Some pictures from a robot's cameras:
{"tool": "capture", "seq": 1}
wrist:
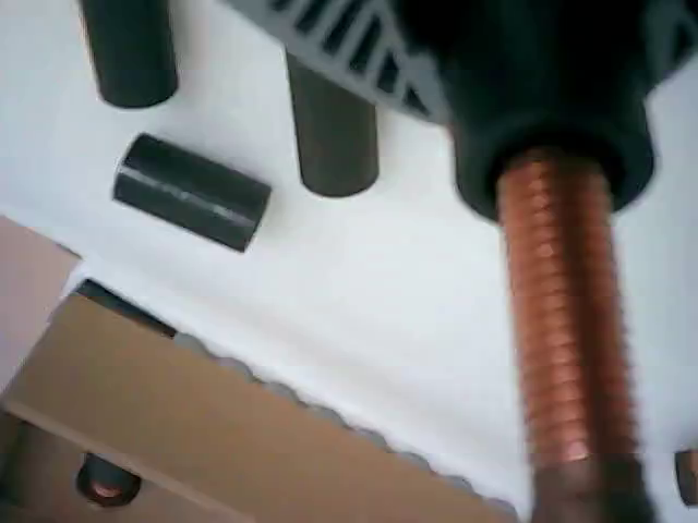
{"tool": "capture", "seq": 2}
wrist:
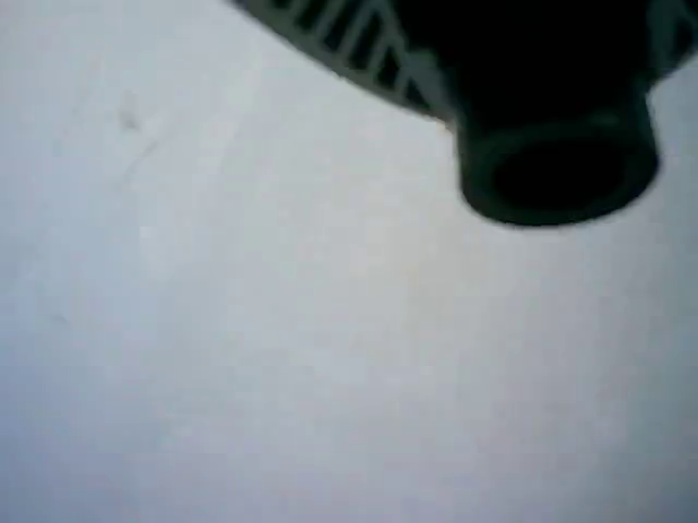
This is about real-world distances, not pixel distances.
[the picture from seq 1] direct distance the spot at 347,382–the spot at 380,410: 1.8 cm
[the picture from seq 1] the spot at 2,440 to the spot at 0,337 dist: 4.3 cm
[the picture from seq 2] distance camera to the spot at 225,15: 18.6 cm
